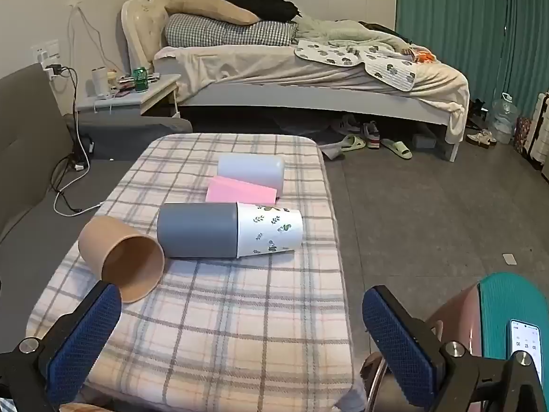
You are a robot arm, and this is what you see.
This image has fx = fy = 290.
Input: If the pink cup @ <241, 188> is pushed straight away from the brown paper cup @ <121, 255>, which way does the pink cup @ <241, 188> slide in the image, left or right?
Options: left | right
Output: right
Input: If you packed items into a bag while scanning the picture left to right, would the white leaf-print cup @ <268, 230> go in after the brown paper cup @ <121, 255>?
Options: no | yes
Output: yes
Input: If the image is covered over from the top downward, is the brown paper cup @ <121, 255> hidden before the pink cup @ <241, 188>?
Options: no | yes
Output: no
